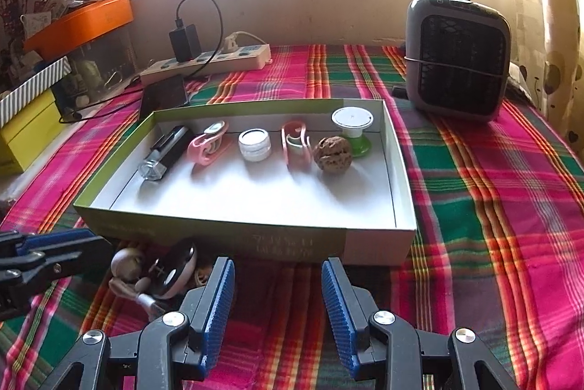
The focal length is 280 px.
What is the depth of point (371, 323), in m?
0.08
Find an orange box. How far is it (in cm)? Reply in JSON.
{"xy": [92, 20], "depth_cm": 38.4}
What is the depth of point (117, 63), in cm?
52.8
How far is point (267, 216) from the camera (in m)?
0.20
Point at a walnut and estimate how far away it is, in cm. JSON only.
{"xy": [334, 158], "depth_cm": 19.9}
